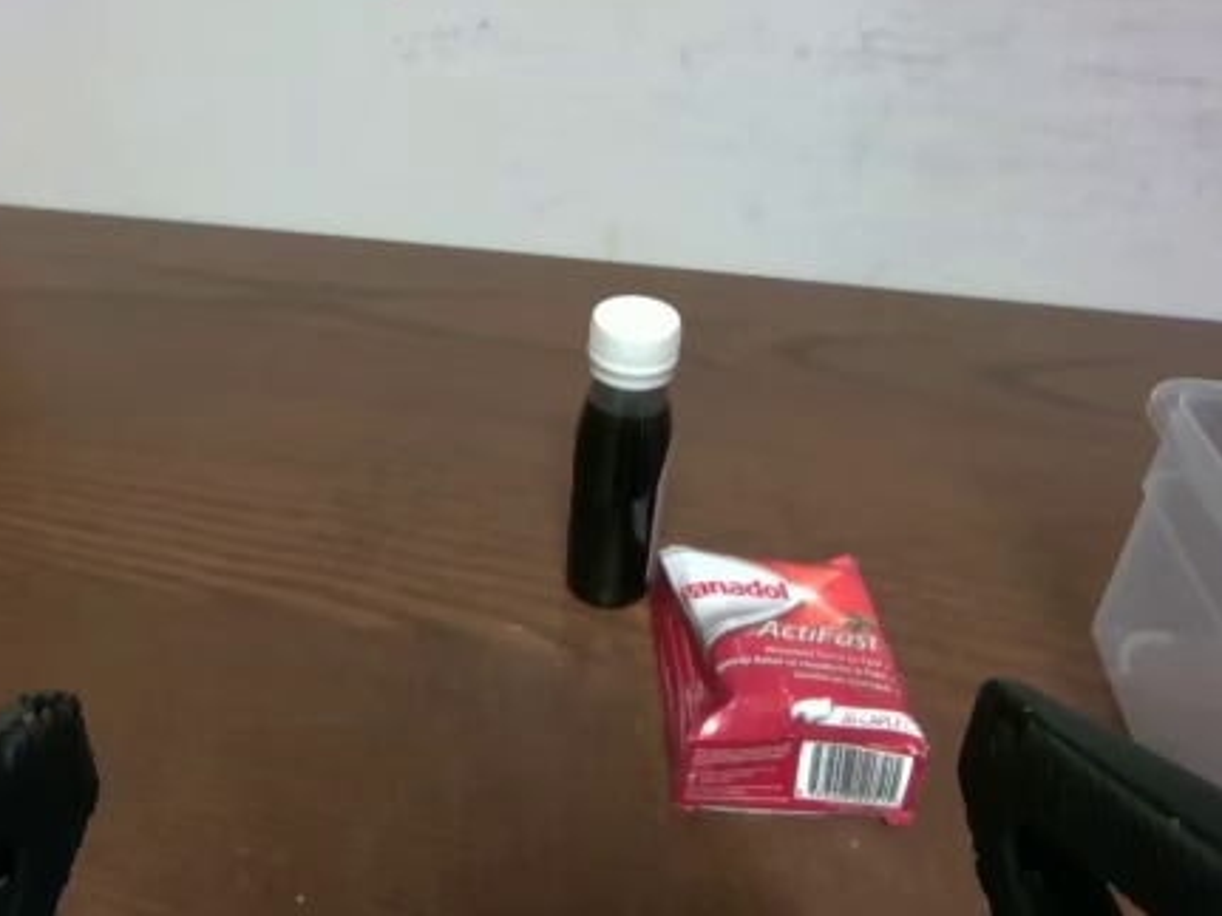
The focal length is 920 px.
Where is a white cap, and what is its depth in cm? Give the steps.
Location: (633, 336)
Opposite edges: (633, 296), (633, 389)
Apparent span = 389 - 296 = 93 px
True span ≈ 3.2 cm
Distance = focal length · true span / apparent span = 920 · 3.2 / 93 = 31.7 cm
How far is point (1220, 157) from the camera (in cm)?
51.0
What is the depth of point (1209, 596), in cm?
26.2
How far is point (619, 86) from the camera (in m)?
0.556
